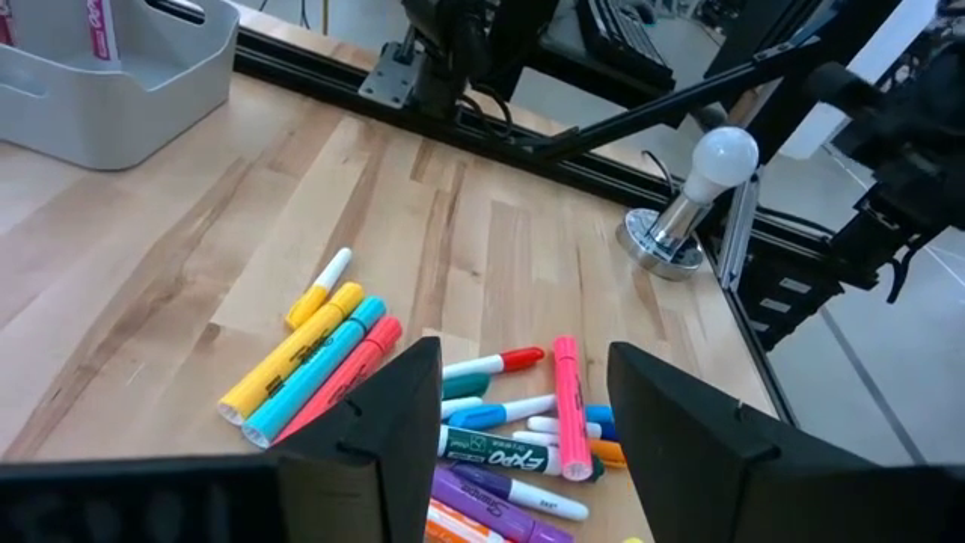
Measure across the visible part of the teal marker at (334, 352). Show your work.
True size ≈ 11.9 cm
Edge pixels: (251, 439), (383, 302)
Size in pixels = √((383 − 251)² + (439 − 302)²) = 190 px
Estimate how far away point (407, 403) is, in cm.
7.5
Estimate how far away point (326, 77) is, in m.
0.547
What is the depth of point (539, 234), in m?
0.494
